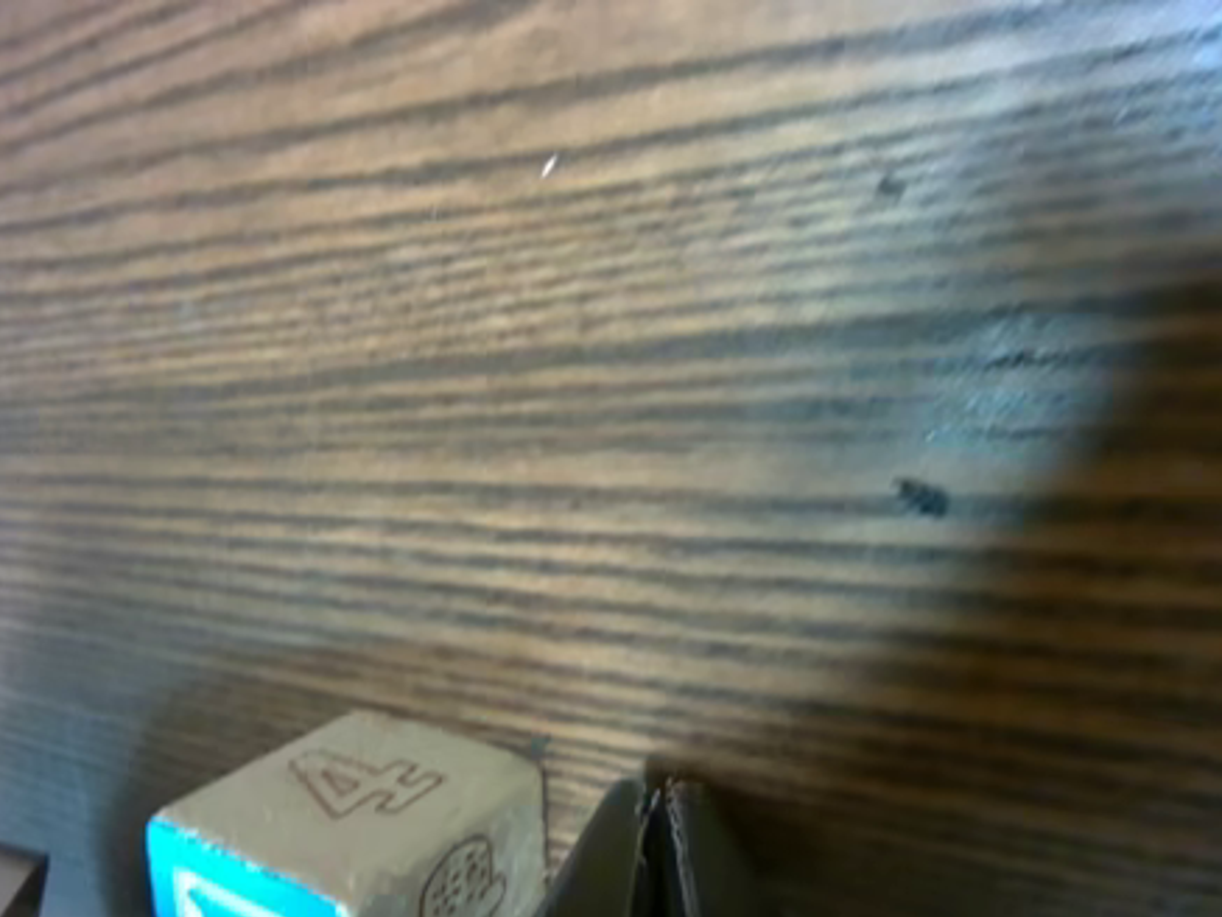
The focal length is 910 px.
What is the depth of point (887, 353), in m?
0.079
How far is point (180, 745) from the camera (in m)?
0.143
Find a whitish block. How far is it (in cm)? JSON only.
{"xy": [350, 862], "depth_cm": 8.7}
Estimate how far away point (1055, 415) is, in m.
0.073
